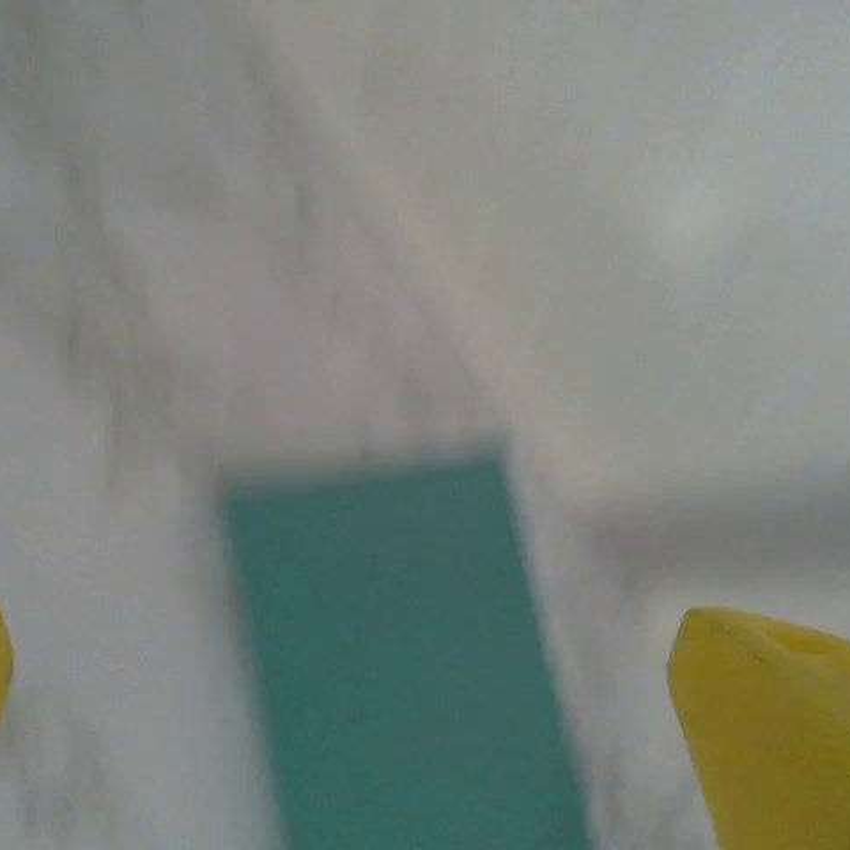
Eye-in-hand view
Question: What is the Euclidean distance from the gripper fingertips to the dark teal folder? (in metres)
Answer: 0.308 meters

